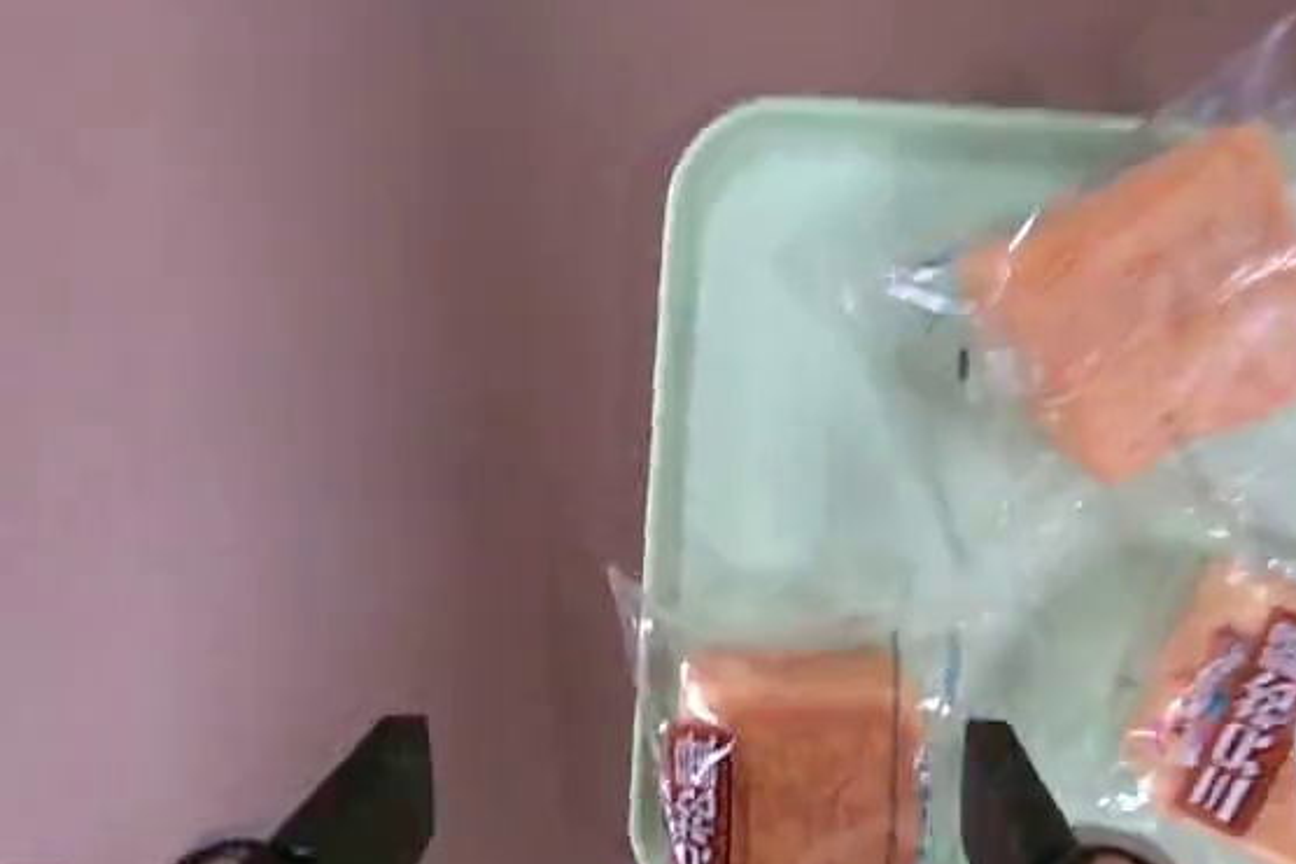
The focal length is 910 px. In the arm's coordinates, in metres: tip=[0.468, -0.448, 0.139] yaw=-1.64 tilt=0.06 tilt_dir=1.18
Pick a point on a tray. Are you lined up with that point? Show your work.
Tray: at (779, 466)
Where the gripper would land: (754, 549)
Gap right in the picture ≈ 0.008 m
Gap up in the picture ≈ 0.028 m
Picture right, in the arm's axes = (cos(yaw), sin(yaw)) = (cos(-1.64), sin(-1.64)) = (-0.069, -0.998)
Picture up, in the arm's axes = (-sin(yaw), cos(yaw)) = (0.998, -0.069)
Move = gap right · picture right + gap up · picture up = 0.008 · (-0.069, -0.998) + 0.028 · (0.998, -0.069) = (0.027, -0.010) m
New position = tip + move = (0.468, -0.448) + (0.027, -0.010) = (0.495, -0.458) m
Distance to move = √(0.027² + (-0.010)²) = 0.029 m
Lined up (within 0.02 m)? 0.029 ≥ 0.02, so no
